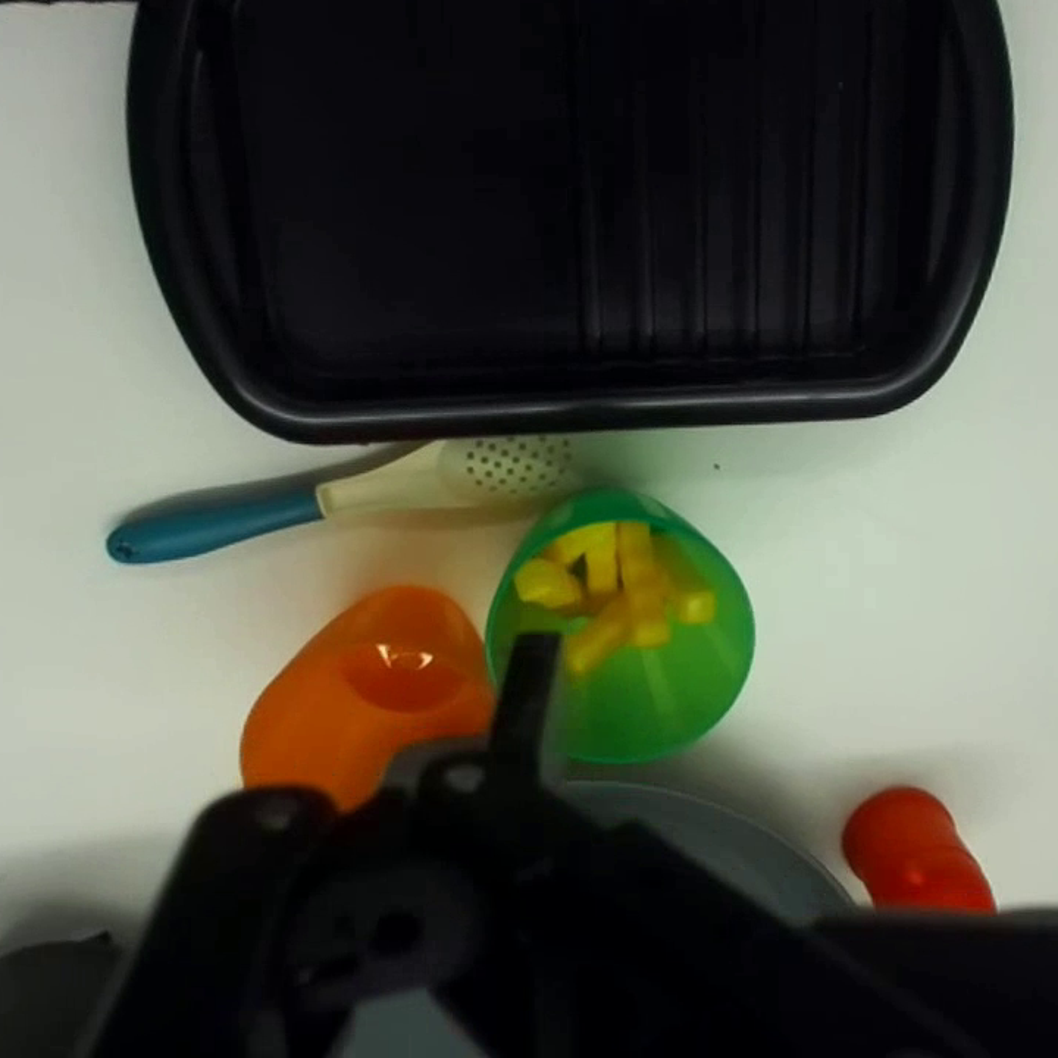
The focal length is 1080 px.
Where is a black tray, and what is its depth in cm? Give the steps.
Location: (529, 215)
Opposite edges: (141, 221), (1001, 221)
Size in pixels = 1001 - 141 = 860 px
Real size ≈ 26.1 cm
Depth = focal length * real size / size in pixels = 1080 * 26.1 / 860 = 32.8 cm
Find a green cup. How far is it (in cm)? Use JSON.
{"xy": [654, 695], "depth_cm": 34.6}
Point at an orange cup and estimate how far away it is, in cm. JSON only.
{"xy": [385, 688], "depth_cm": 38.9}
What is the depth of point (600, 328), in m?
0.355
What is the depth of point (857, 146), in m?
0.344
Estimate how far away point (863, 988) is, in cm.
7.7
